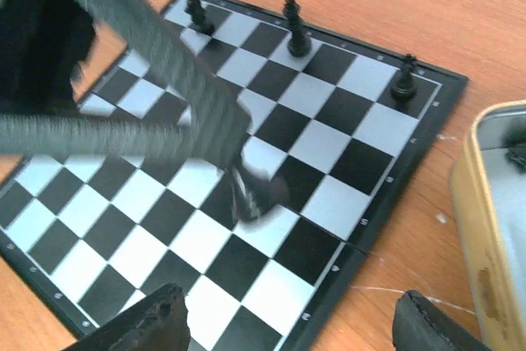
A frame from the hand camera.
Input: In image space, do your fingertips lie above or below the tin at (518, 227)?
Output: below
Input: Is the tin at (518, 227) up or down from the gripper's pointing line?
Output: down
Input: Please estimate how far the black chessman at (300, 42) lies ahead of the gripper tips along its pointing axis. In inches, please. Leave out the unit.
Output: 8.6
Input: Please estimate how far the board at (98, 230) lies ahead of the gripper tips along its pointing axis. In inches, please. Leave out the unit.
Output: 5.3
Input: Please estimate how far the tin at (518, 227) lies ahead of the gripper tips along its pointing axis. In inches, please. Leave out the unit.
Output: 4.1
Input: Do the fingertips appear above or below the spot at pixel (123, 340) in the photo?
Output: above
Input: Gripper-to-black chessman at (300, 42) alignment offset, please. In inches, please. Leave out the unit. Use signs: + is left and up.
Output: (-0.2, 1.6)
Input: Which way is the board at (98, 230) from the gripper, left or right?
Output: left
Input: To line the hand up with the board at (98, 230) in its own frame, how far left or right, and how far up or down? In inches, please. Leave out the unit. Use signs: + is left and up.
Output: (5.5, -2.9)
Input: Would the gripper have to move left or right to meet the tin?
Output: right
